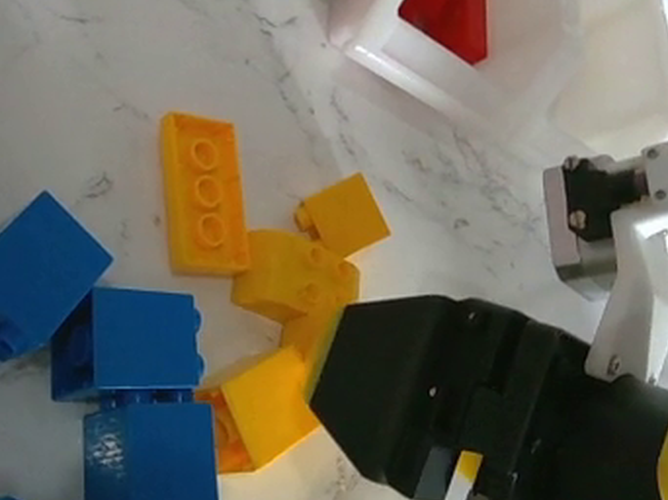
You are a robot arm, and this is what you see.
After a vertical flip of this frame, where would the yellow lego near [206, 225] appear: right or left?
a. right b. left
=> b
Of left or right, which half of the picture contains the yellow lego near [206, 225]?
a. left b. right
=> a
